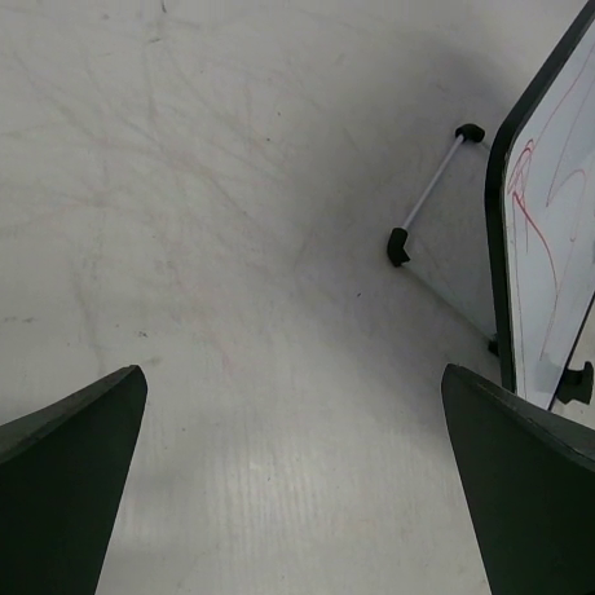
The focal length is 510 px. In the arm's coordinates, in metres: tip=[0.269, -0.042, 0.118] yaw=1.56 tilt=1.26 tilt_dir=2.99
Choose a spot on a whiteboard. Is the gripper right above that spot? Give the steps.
Whiteboard: at (563, 168)
Going straight down, the gripper lands at: (203, 425)
Offset right in the picture ≈ 0.125 m
Offset up in the picture ≈ 0.101 m
Picture right, in the arm's axes = (cos(yaw), sin(yaw)) = (cos(1.56), sin(1.56)) = (0.011, 1.000)
Picture up, in the arm's axes = (-sin(yaw), cos(yaw)) = (-1.000, 0.011)
Move = offset right × picture right + offset up × picture up = 0.125 × (0.011, 1.000) + 0.101 × (-1.000, 0.011) = (-0.100, 0.126) m
Target = tip + move = (0.269, -0.042) + (-0.100, 0.126) = (0.169, 0.084) m
Distance to move = √((-0.100)² + 0.126²) = 0.161 m
Lined up (within 0.02 m)? 0.161 ≥ 0.02, so no
